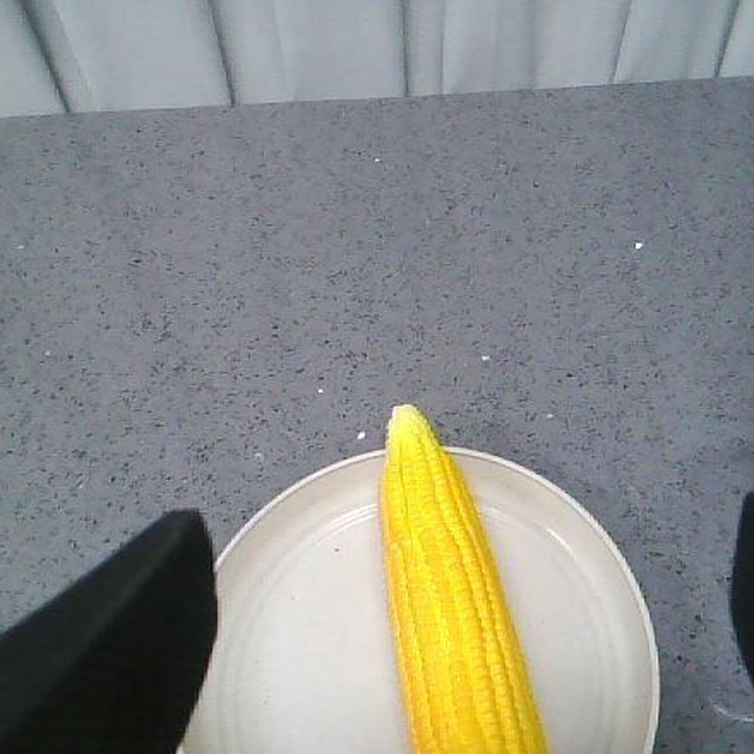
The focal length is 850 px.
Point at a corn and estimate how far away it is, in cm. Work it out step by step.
Pixel: (475, 722)
Edges: (389, 614), (502, 593)
Size in pixels = √((502 − 389)² + (614 − 593)²) = 115 px
Real size ≈ 4.6 cm
Distance from the camera = focal length × real size ÷ size in pixels = 850 × 4.6 ÷ 115 = 34.0 cm
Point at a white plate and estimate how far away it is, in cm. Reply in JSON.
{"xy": [299, 713], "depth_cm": 35.1}
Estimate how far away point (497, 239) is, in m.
0.55
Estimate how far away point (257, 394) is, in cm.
46.4
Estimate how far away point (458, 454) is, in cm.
41.1
